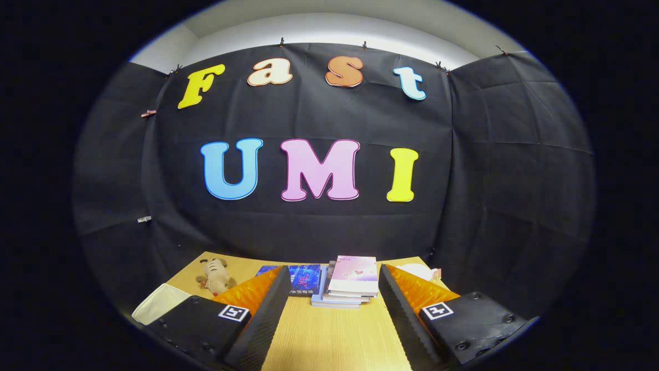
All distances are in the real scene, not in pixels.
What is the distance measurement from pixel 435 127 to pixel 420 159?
23.6 cm

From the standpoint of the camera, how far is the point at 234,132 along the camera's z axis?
2.613 feet

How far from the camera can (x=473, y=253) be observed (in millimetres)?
653

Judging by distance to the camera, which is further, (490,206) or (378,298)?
(490,206)

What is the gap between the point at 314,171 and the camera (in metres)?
0.84

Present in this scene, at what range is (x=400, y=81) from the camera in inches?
30.03

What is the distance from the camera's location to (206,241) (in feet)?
2.90

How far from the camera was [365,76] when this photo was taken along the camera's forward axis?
30.31 inches

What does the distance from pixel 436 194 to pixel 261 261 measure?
1.01 m

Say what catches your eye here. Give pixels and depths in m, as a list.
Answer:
- toy dog (216, 276): 0.519 m
- blue book (302, 277): 0.563 m

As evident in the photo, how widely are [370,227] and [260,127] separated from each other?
0.80 metres

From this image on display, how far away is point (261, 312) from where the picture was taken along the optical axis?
7.0cm

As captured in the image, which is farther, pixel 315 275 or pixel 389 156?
pixel 389 156

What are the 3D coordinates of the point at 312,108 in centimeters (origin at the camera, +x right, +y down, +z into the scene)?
(-8.3, -42.5, 80.4)

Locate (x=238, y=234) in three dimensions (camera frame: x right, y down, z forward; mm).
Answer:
(-499, 295, 863)

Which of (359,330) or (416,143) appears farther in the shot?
(416,143)

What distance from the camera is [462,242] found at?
733 mm

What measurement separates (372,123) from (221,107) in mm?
807
